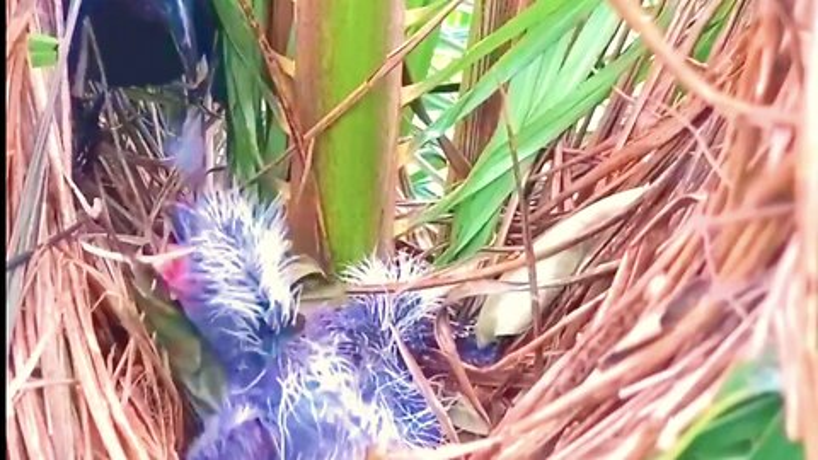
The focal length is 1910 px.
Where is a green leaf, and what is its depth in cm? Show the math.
Position in the image: (529, 143)
Endpoints: (442, 258), (638, 46)
Apparent size = sqrt((638 - 442)^2 + (258 - 46)^2) = 289 px
Actual size: about 8.0 cm
Depth = focal length * actual size / apparent size = 1910 * 8.0 / 289 = 52.9 cm
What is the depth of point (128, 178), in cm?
53.4
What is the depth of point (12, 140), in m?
0.528
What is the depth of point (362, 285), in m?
0.527
